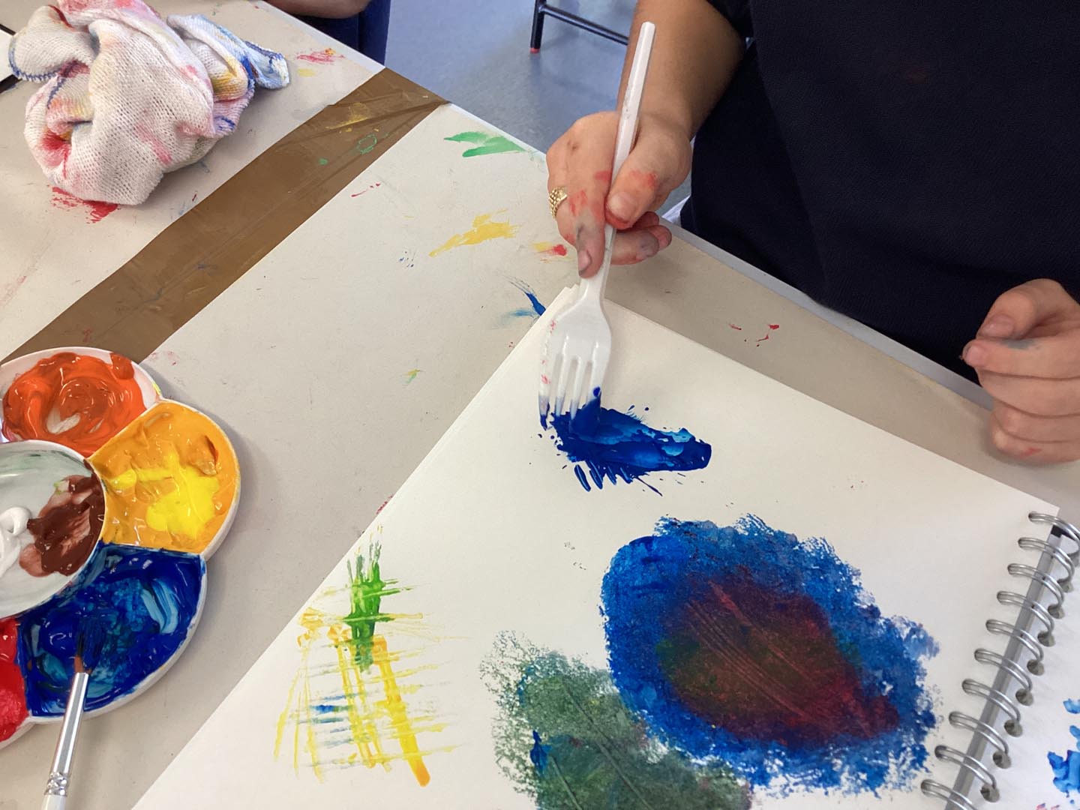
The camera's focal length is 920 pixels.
Which lies at a shorter distance from the camera: the fork handle near (623, 148) or pixel (837, 687)? Pixel (837, 687).
Is the blue paint in palette well near (122, 621) further away from the camera than the white plastic fork near (586, 311)? Reply YES or NO. NO.
depth of pixel (357, 94) relative to pixel (1029, 568), how much more Approximately 13.9 cm.
Give an estimate of the distance between pixel (837, 687) and the white plastic fork near (586, 311). Approximately 16.3 cm.
Guess how far pixel (915, 407) is from the lens. Approximately 37.5 cm.
distance the blue paint in palette well near (122, 621) and the fork handle near (623, 148) Approximately 24.9 cm.
Estimate the distance that separates pixel (1029, 568) and pixel (357, 94). Approximately 36.4 cm.
